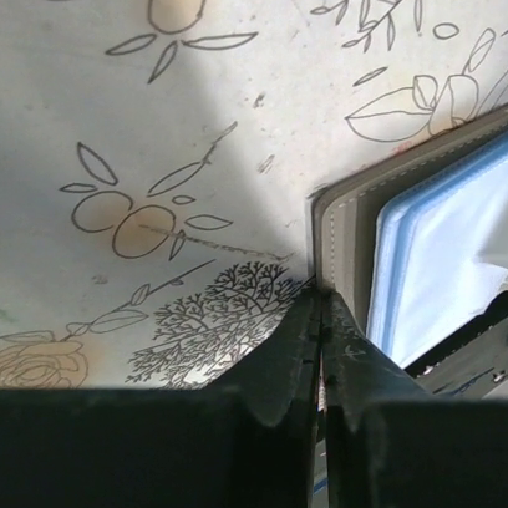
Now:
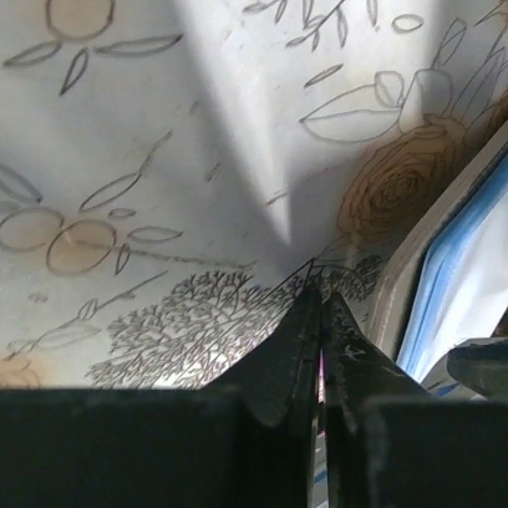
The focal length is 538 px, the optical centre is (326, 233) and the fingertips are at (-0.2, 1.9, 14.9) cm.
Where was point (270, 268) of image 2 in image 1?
[303, 261]
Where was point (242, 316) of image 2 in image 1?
[273, 309]
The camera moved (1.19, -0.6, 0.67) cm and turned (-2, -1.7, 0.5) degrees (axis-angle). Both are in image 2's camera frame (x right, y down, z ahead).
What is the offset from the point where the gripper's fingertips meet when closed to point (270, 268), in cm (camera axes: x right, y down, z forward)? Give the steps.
Match in image 1: (303, 261)
Lens distortion: small
Corrected for the turn = (303, 261) rotated by (2, 1.7, -0.5) degrees = (319, 242)
Shift in x = 319 - 270 = 49 px
Pixels from centre = 319 - 326 = -7 px
Depth = (focal length · move right - pixels from centre · move ahead) / shift = (538 · 1.19 - (-7) · 0.67) / 49 = (640.22 - (-4.69)) / 49 = 644.91 / 49 = 13.2 cm
Right of the camera = (x - centre x) · depth / focal length = (270 - 326) · 13.2 / 538 = -1.4 cm
Down from the camera = (y - centre y) · depth / focal length = (268 - 233) · 13.2 / 538 = 0.9 cm
From the fingertips = (right, down, depth) - fingertips = (-1.4, 0.9, 13.2) - (-0.2, 1.9, 14.9) = (-1.2, -1.0, -1.7) cm
Between the fingers? no
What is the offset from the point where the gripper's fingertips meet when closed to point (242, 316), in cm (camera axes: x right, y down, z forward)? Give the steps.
Match in image 1: (273, 309)
Lens distortion: small
Corrected for the turn = (273, 309) rotated by (2, 1.7, -0.5) degrees = (290, 290)
Shift in x = 290 - 242 = 48 px
Pixels from centre = 290 - 326 = -36 px
Depth = (focal length · move right - pixels from centre · move ahead) / shift = (538 · 1.19 - (-36) · 0.67) / 48 = (640.22 - (-24.12)) / 48 = 664.34 / 48 = 13.8 cm
Right of the camera = (x - centre x) · depth / focal length = (242 - 326) · 13.8 / 538 = -2.2 cm
Down from the camera = (y - centre y) · depth / focal length = (316 - 233) · 13.8 / 538 = 2.1 cm
From the fingertips = (right, down, depth) - fingertips = (-2.2, 2.1, 13.8) - (-0.2, 1.9, 14.9) = (-2.0, 0.2, -1.1) cm
Between the fingers? yes
